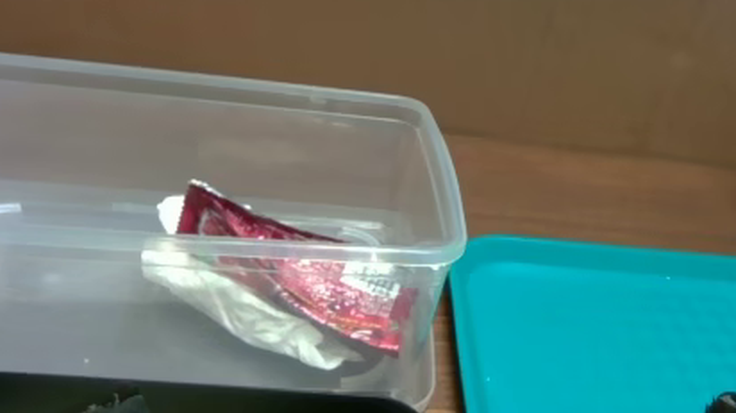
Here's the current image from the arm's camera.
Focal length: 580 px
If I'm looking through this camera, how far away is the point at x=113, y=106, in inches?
15.4

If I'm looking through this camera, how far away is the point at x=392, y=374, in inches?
11.2

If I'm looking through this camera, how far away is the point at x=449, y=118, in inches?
24.4

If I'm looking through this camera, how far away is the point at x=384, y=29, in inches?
22.6

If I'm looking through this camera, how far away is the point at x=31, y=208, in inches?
16.3

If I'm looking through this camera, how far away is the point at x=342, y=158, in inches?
16.1

